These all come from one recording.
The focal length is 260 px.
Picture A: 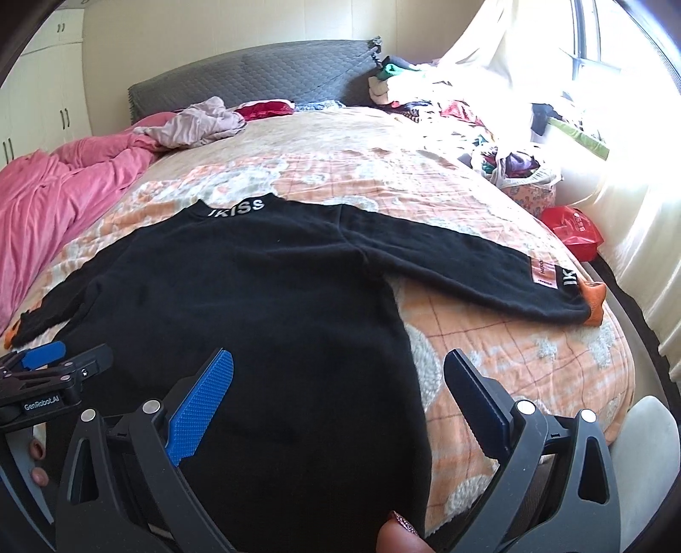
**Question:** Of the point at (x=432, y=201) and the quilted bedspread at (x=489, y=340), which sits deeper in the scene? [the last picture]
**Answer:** the point at (x=432, y=201)

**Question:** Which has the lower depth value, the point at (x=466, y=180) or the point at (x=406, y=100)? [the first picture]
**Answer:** the point at (x=466, y=180)

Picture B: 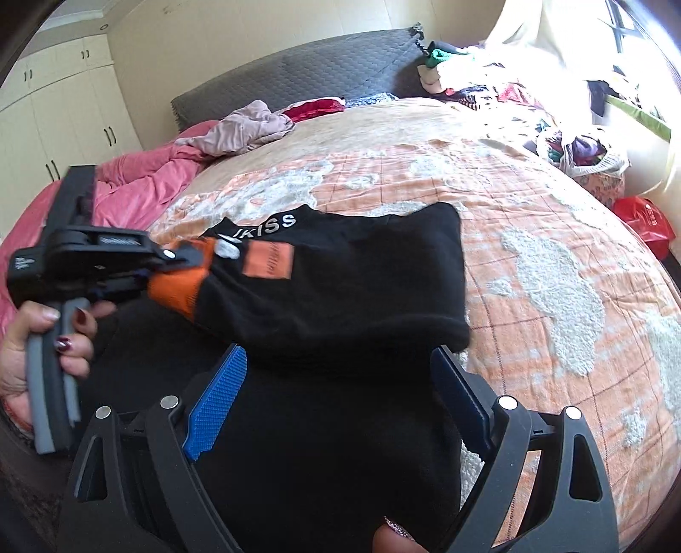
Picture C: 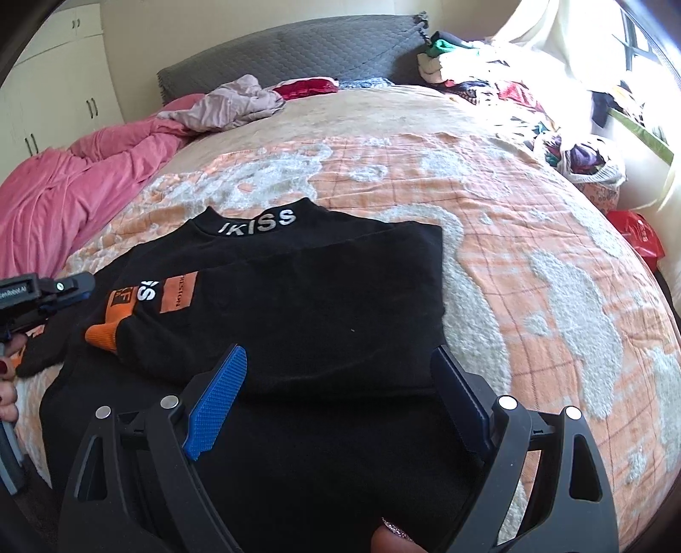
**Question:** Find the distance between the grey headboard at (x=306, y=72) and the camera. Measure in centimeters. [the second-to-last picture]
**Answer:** 151.2 cm

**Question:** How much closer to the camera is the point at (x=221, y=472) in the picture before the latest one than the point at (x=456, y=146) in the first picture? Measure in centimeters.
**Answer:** 131.1 cm

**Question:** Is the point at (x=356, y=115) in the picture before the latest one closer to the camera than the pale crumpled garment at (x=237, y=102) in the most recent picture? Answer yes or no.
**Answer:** no

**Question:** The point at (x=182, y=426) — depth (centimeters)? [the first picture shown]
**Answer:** 6.1 cm

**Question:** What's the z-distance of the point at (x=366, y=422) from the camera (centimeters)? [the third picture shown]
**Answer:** 13.4 cm

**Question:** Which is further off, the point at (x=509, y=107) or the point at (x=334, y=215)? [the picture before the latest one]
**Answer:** the point at (x=509, y=107)

